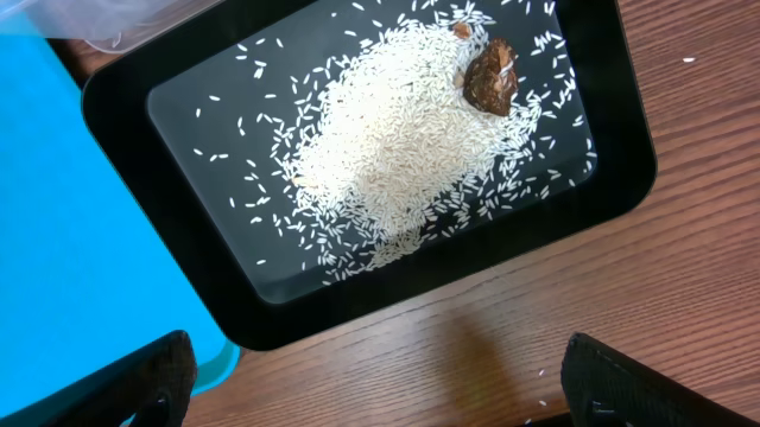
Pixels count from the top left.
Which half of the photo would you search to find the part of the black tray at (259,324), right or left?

left

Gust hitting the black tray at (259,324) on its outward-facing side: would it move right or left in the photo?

right

